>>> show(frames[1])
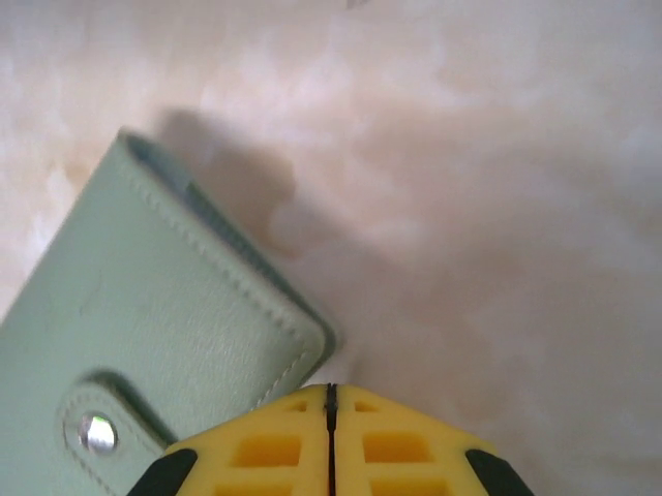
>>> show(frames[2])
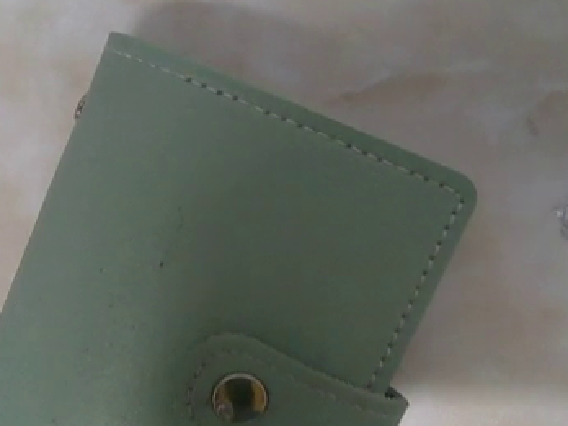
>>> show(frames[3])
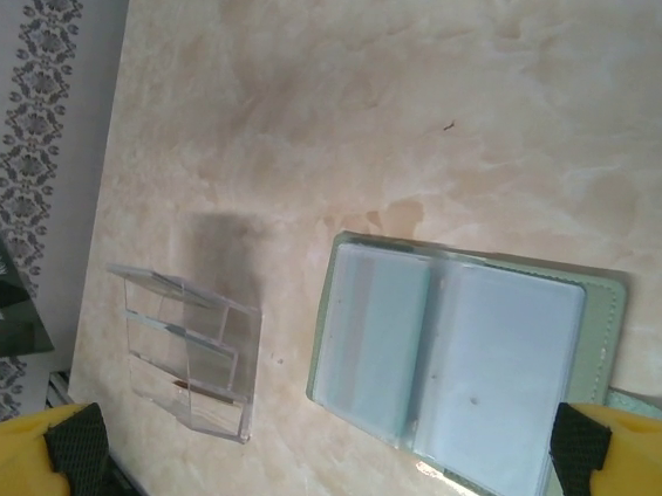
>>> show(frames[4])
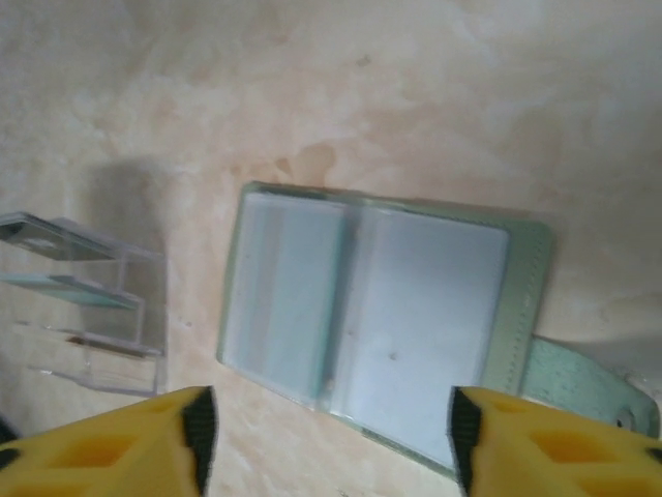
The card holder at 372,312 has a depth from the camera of 179 millimetres.
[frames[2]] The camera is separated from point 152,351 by 117 millimetres.
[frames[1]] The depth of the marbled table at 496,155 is 88 millimetres.
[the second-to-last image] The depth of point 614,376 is 174 millimetres.
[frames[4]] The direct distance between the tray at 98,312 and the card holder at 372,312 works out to 249 millimetres.
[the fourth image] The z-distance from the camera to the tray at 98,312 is 321 millimetres.
